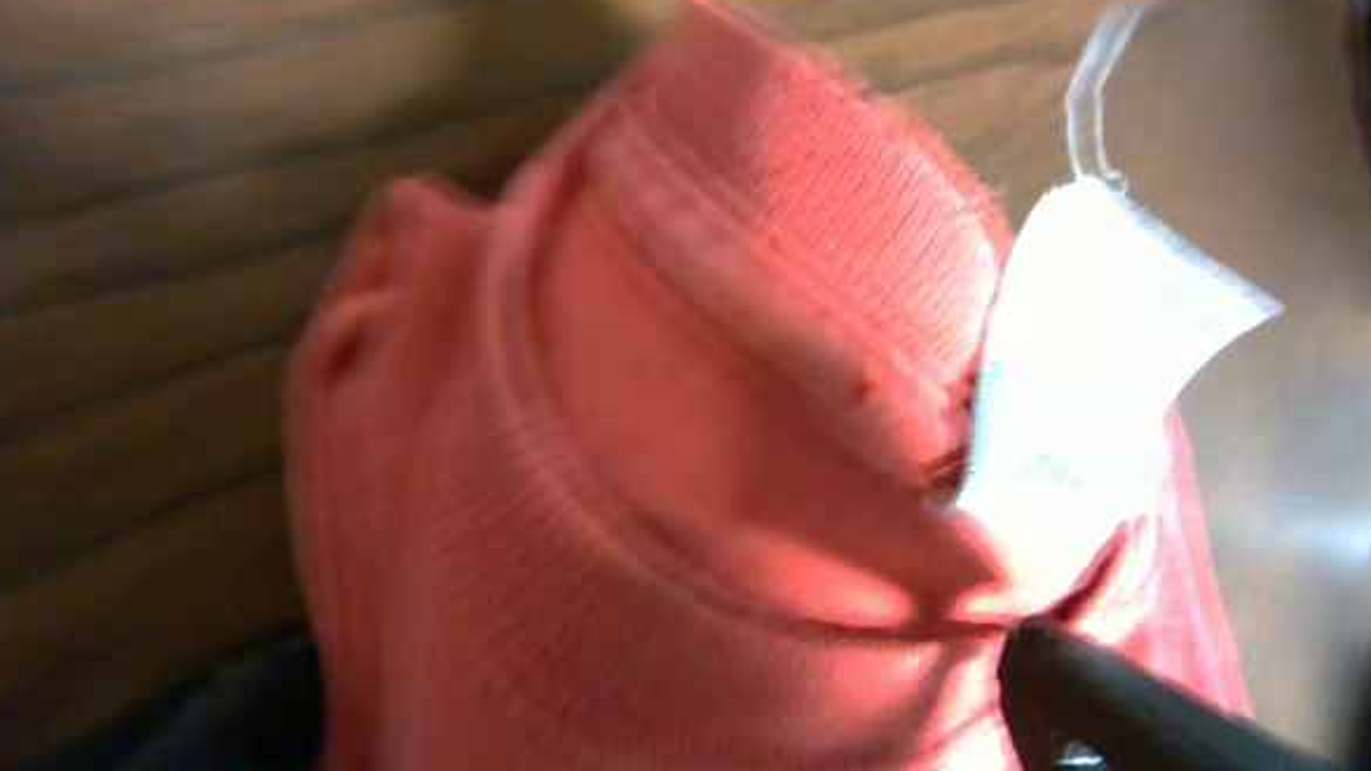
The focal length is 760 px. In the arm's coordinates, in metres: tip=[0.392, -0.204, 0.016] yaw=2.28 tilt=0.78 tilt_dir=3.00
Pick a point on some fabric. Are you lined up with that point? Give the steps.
Fabric: pixel (664, 608)
Where the gripper would land, going straight down: (654, 659)
Error right in the picture ≈ -0.006 m
Error up in the picture ≈ 0.009 m
Picture right, in the arm's axes = (cos(yaw), sin(yaw)) = (cos(2.28), sin(2.28)) = (-0.651, 0.759)
Picture up, in the arm's axes = (-sin(yaw), cos(yaw)) = (-0.759, -0.651)
Move = error right × picture right + error up × picture up = -0.006 × (-0.651, 0.759) + 0.009 × (-0.759, -0.651) = (-0.003, -0.010) m
New position = tip + move = (0.392, -0.204) + (-0.003, -0.010) = (0.389, -0.214) m
Distance to move = √((-0.003)² + (-0.010)²) = 0.010 m
Lined up (within 0.02 m)? 0.010 < 0.02, so yes
